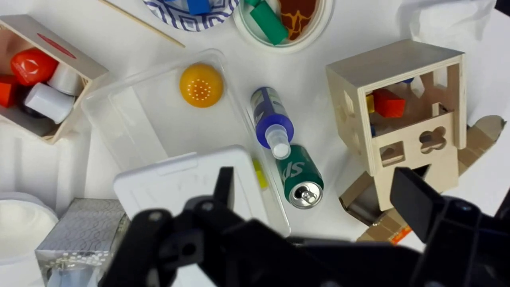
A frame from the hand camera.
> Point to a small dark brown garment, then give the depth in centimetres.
Not in view.
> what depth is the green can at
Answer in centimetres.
Approximately 45.6cm.
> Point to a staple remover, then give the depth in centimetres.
Not visible.
